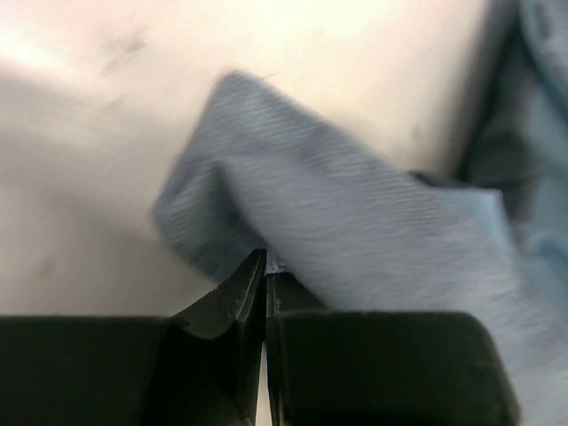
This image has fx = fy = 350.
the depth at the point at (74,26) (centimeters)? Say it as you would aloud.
twelve centimetres
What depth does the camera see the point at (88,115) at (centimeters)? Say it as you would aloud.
twelve centimetres
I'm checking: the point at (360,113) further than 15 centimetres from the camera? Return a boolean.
true
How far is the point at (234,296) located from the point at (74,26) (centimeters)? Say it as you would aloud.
eleven centimetres
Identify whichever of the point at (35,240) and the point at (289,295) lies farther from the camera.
the point at (35,240)
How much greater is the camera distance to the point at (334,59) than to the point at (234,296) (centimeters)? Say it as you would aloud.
ten centimetres
